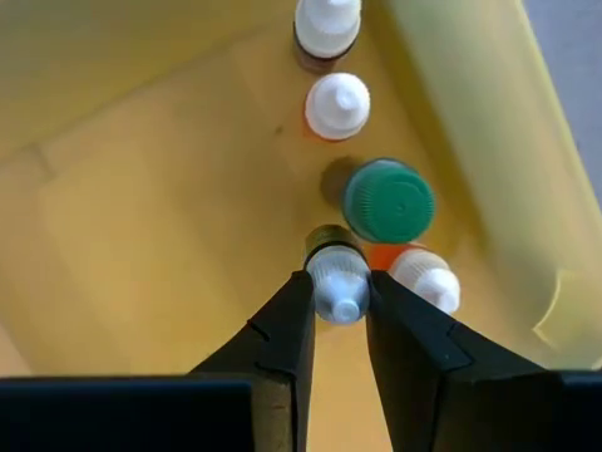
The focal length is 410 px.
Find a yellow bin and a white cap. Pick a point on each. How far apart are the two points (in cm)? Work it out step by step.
Yellow bin: pixel (117, 163), depth ~ 14.1 cm
White cap: pixel (337, 101), depth ~ 10.1 cm
Difference across the image ~ 7.4 cm
Depth difference = 14.1 - 10.1 = 4.0 cm
Total distance = sqrt(difference across the image**2 + depth difference**2) = sqrt(7.4**2 + 4.0**2) = 8.4 cm
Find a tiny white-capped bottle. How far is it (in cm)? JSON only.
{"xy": [420, 271], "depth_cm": 11.3}
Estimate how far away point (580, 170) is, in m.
0.085
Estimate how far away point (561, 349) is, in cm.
9.8
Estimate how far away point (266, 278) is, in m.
0.152
